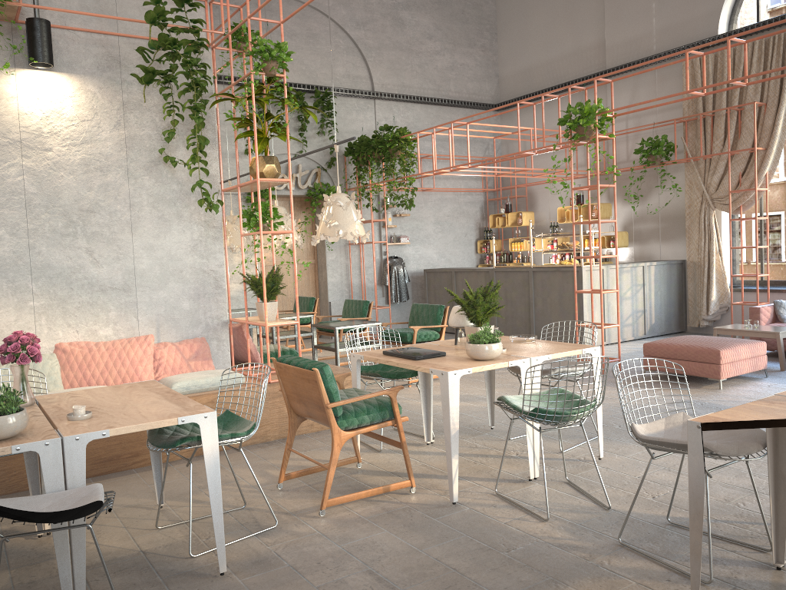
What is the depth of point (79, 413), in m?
3.30
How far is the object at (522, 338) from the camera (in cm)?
531.1
